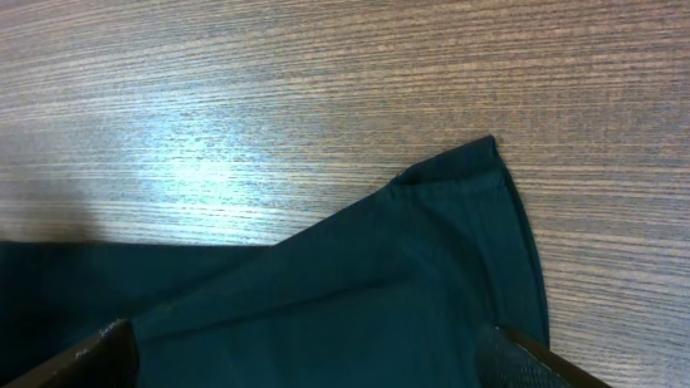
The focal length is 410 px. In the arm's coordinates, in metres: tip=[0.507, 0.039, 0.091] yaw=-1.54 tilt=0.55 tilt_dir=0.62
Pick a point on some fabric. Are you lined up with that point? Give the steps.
Fabric: at (322, 325)
Spot straight below the gripper: (386, 273)
Error right in the image ≈ -0.032 m
Error up in the image ≈ -0.028 m
Image right, in the arm's axes = (cos(yaw), sin(yaw)) = (cos(-1.54), sin(-1.54)) = (0.031, -1.000)
Image up, in the arm's axes = (-sin(yaw), cos(yaw)) = (1.000, 0.031)
Move = error right * image right + error up * image up = -0.032 * (0.031, -1.000) + (-0.028) * (1.000, 0.031) = (-0.029, 0.031) m
Goal = tip + move = (0.507, 0.039) + (-0.029, 0.031) = (0.478, 0.070) m
Length of the move = sqrt((-0.029)^2 + 0.031^2) = 0.042 m
Lined up (within 0.02 m)? 0.042 >= 0.02, so no
